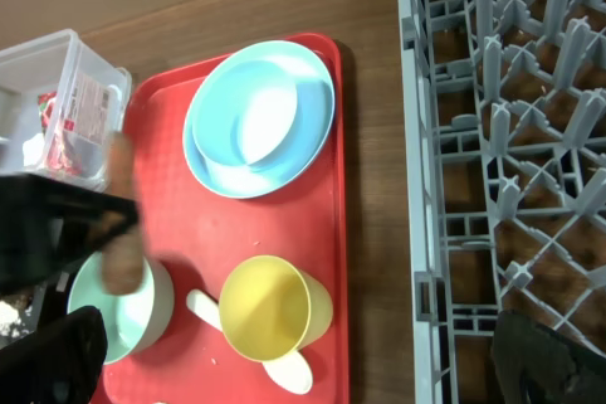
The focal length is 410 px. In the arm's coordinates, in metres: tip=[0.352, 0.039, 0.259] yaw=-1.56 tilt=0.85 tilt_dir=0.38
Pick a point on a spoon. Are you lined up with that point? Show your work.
Spoon: at (293, 379)
Spot straight below the gripper: (425, 326)
Gap right in the image ~ -0.113 m
Gap up in the image ~ -0.044 m
Image right, in the arm's axes = (cos(yaw), sin(yaw)) = (cos(-1.56), sin(-1.56)) = (0.011, -1.000)
Image up, in the arm's axes = (-sin(yaw), cos(yaw)) = (1.000, 0.011)
Move = gap right * image right + gap up * image up = -0.113 * (0.011, -1.000) + (-0.044) * (1.000, 0.011) = (-0.045, 0.113) m
New position = tip + move = (0.352, 0.039) + (-0.045, 0.113) = (0.307, 0.152) m
Distance to move = sqrt((-0.045)**2 + 0.113**2) = 0.122 m
Lined up (within 0.02 m)? 0.122 >= 0.02, so no
